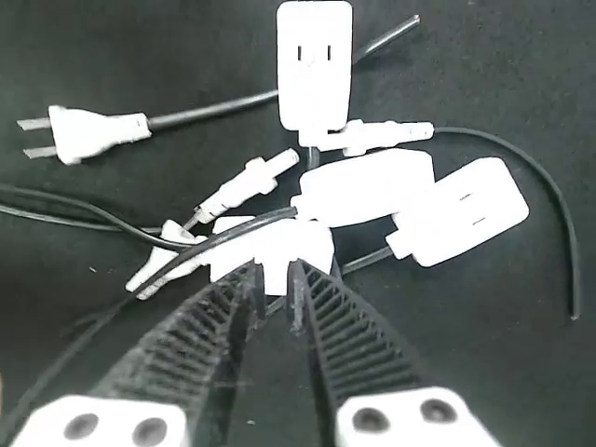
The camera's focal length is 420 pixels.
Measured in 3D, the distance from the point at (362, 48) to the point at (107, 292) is 16cm.
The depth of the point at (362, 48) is 19cm.
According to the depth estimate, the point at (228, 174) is 20cm from the camera.
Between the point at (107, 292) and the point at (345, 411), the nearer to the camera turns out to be the point at (345, 411).
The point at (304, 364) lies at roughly 20cm from the camera.
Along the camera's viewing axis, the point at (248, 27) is 19cm out.
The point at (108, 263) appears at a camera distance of 20cm.
